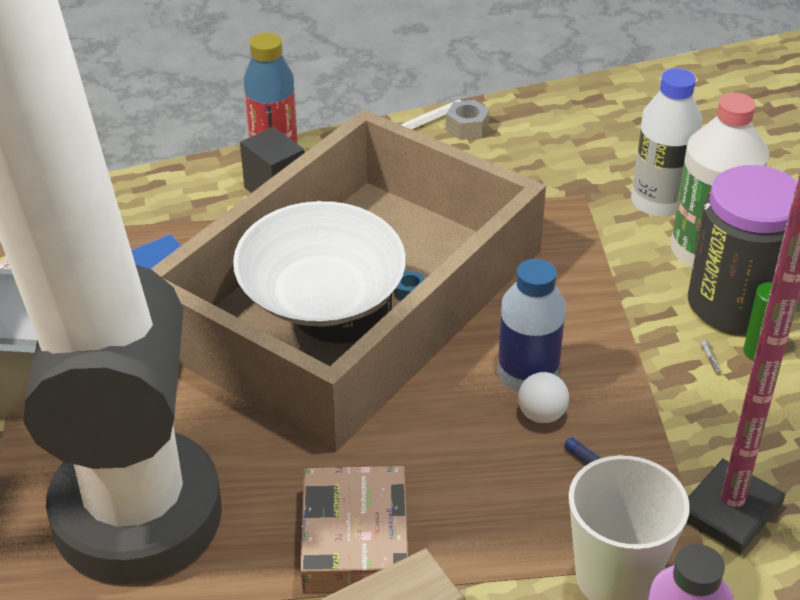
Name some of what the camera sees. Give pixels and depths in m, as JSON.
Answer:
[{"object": "nut", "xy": [467, 119], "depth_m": 1.357}, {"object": "bottle", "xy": [665, 143], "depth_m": 1.221}]

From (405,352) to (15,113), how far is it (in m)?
0.440

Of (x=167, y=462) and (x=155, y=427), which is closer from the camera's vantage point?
(x=155, y=427)

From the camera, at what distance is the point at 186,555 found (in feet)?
3.163

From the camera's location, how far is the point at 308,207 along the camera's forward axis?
1154 mm

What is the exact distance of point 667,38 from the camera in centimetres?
271.1

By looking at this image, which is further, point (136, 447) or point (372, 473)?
point (372, 473)

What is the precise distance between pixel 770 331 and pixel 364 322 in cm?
36.4

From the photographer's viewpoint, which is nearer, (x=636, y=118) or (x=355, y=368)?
(x=355, y=368)

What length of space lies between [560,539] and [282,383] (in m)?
0.241

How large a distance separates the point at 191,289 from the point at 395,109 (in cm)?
144.0

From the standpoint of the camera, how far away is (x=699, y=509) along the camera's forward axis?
0.994 metres

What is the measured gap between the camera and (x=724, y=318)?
1.142m

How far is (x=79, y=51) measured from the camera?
2.676 metres

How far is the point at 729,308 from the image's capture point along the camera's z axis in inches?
44.61

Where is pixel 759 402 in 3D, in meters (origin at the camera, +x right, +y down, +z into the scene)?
(0.243, 0.069, 0.921)

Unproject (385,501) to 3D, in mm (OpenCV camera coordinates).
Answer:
(-10, 146, 984)

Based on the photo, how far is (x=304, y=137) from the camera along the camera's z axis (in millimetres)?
1370
